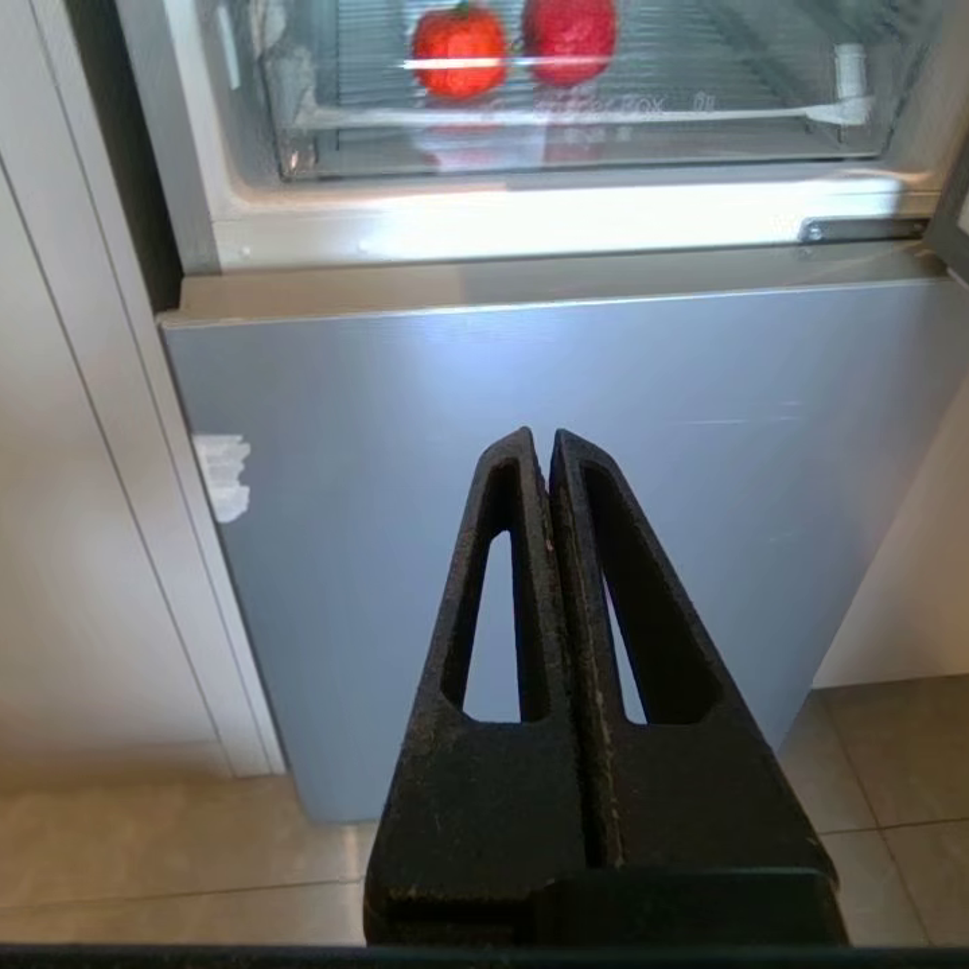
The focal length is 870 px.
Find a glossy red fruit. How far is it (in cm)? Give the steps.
Location: (560, 49)
Endpoints: (525, 43), (615, 43)
Size in pixels = 615 - 525 = 90 px
Physical size ~ 6.9 cm
Distance = focal length * physical size / size in pixels = 870 * 6.9 / 90 = 66.7 cm
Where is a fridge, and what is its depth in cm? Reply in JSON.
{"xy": [662, 226], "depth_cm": 65.0}
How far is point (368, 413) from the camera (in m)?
0.659
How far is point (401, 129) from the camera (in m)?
0.632
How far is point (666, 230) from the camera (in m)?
0.652
